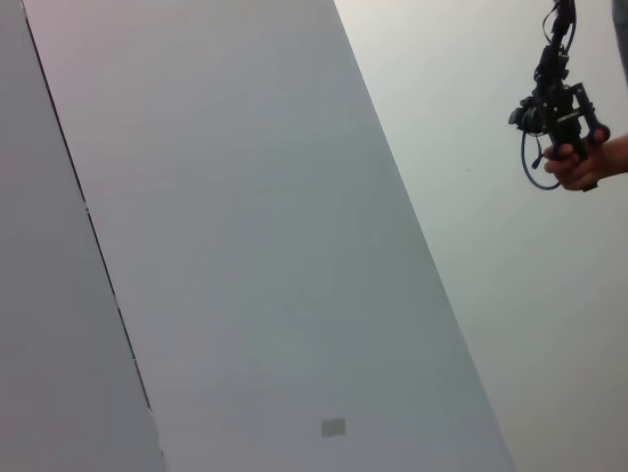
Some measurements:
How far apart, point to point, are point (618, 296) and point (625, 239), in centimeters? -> Somewhere around 18.0 cm.
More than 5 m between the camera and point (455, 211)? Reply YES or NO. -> NO
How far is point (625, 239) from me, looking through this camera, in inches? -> It's 85.7 in away.
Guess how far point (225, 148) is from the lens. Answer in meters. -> I'd say 0.931 m.
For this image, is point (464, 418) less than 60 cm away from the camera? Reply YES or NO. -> NO
